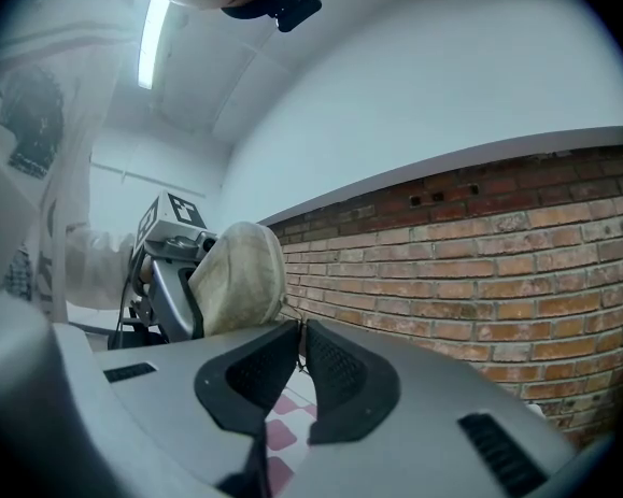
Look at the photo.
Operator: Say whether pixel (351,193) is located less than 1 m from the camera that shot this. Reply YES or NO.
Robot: YES
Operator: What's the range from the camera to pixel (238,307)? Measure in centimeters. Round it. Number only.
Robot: 9
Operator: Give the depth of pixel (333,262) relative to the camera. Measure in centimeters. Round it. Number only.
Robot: 71
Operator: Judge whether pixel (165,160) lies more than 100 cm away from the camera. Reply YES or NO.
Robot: YES
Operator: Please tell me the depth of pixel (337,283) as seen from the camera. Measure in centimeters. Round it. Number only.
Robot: 67
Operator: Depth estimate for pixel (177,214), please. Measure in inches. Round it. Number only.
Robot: 6
